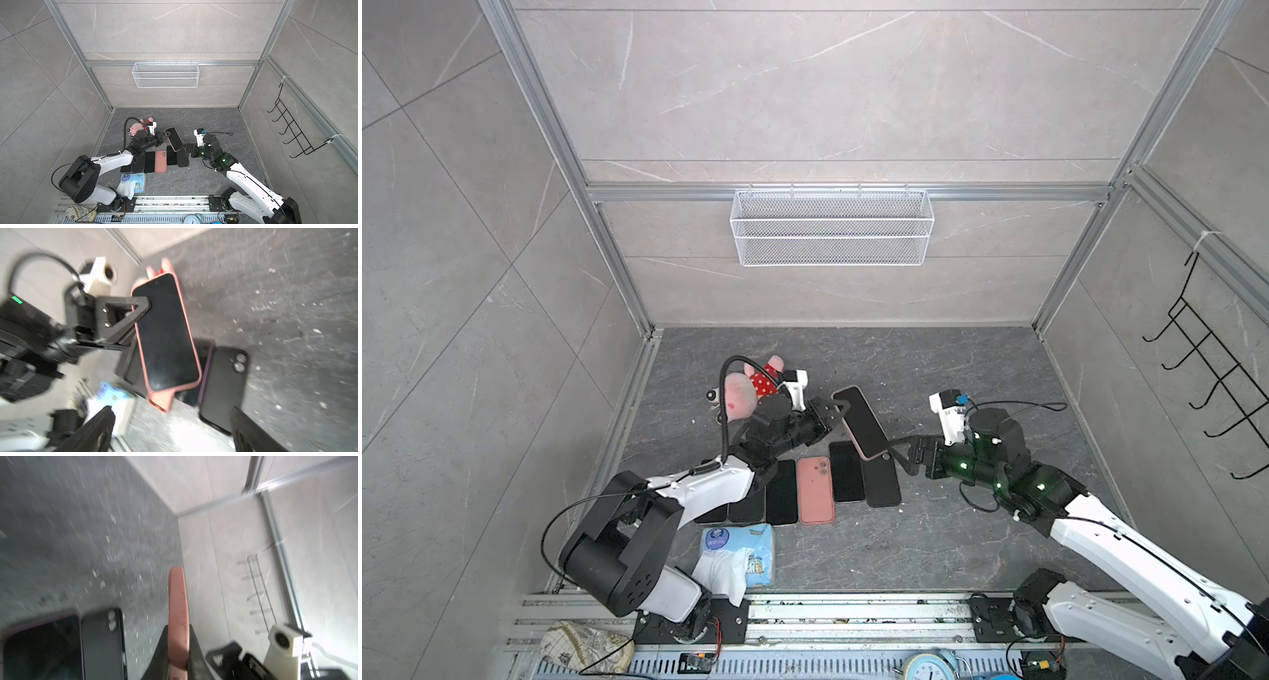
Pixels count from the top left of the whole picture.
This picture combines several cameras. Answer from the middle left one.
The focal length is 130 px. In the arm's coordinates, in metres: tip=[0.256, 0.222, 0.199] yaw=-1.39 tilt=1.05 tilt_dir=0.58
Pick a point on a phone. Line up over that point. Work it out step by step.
Phone: at (167, 332)
Where the gripper would land: (229, 409)
Error right in the image ~ -0.028 m
Error up in the image ~ 0.085 m
Image right, in the arm's axes = (cos(yaw), sin(yaw)) = (cos(-1.39), sin(-1.39)) = (0.180, -0.984)
Image up, in the arm's axes = (-sin(yaw), cos(yaw)) = (0.984, 0.180)
Move = error right * image right + error up * image up = -0.028 * (0.180, -0.984) + 0.085 * (0.984, 0.180) = (0.079, 0.043) m
New position = tip + move = (0.256, 0.222) + (0.079, 0.043) = (0.335, 0.265) m
Distance to move = sqrt(0.079**2 + 0.043**2) = 0.090 m
Lined up before moving (within 0.02 m)? 0.090 >= 0.02, so no
